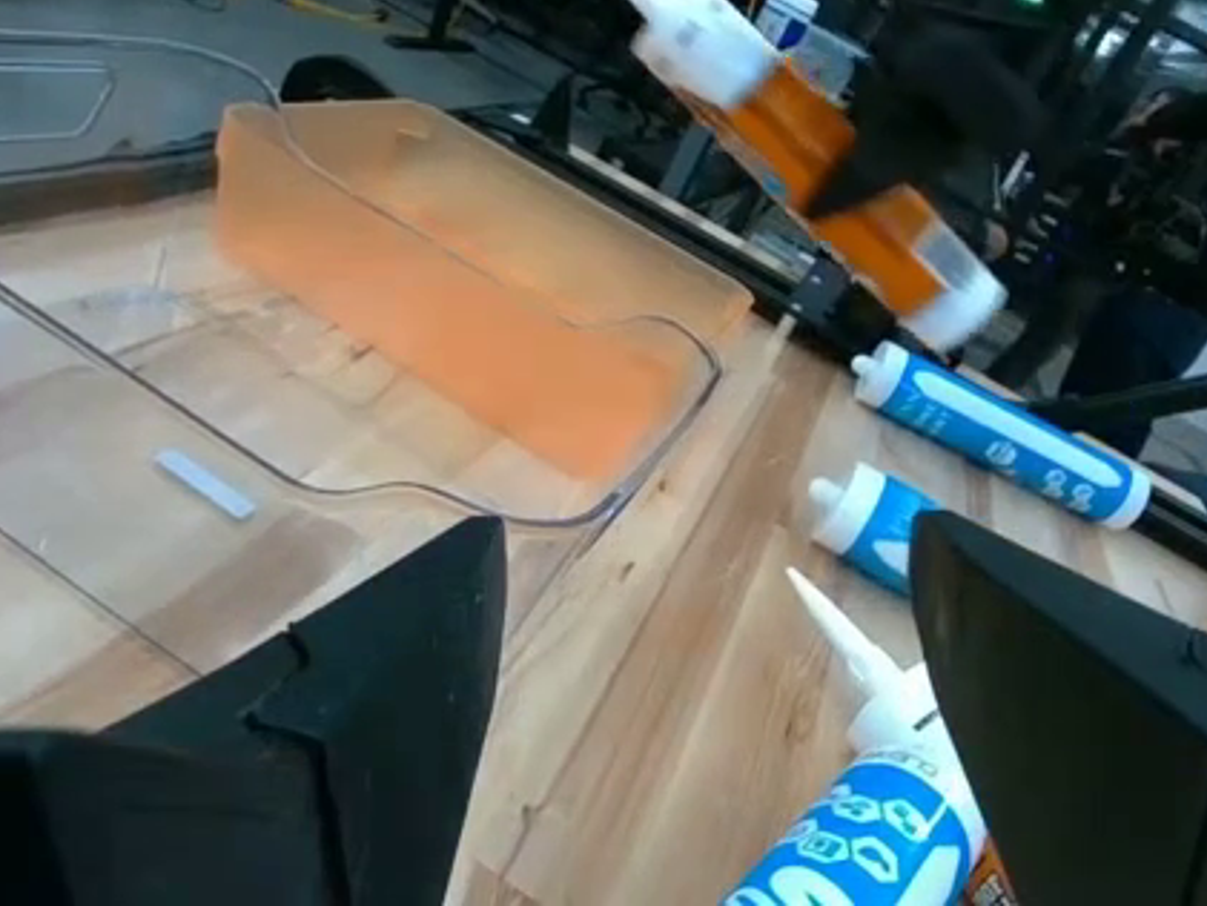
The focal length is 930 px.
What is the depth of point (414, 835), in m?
0.077
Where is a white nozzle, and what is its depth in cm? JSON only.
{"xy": [875, 675], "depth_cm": 34.9}
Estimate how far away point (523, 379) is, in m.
0.435
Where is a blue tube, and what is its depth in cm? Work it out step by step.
Pixel: (921, 394)
Endpoints: (856, 364), (1143, 508)
Size in the image = √((1143 - 856)² + (508 - 364)²) = 321 px
True size ≈ 23.3 cm
Distance = focal length × true size / size in the image = 930 × 23.3 / 321 = 67.5 cm
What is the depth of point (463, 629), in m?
0.088
